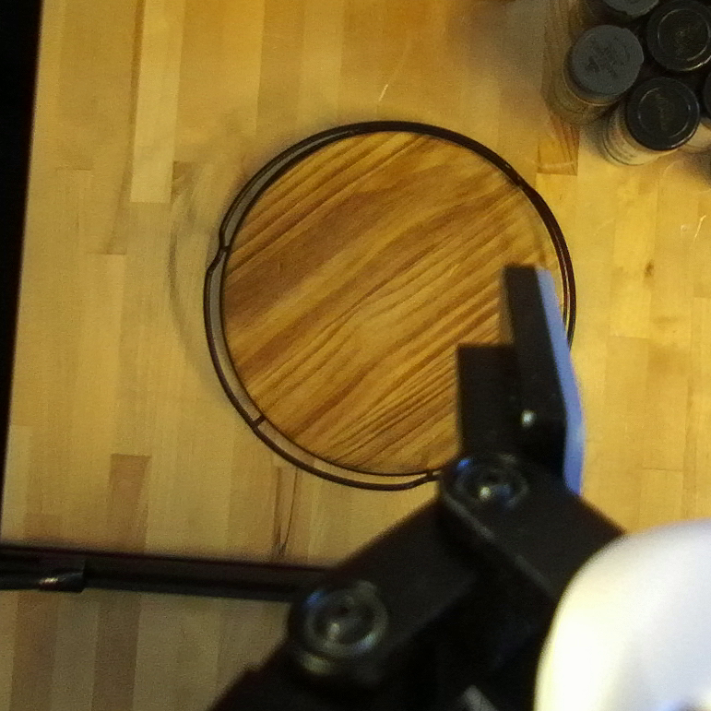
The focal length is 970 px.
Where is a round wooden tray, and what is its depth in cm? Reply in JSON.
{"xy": [375, 228], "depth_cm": 64.8}
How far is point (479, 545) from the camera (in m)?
0.10
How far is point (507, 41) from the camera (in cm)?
67.5
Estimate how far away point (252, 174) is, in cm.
67.6
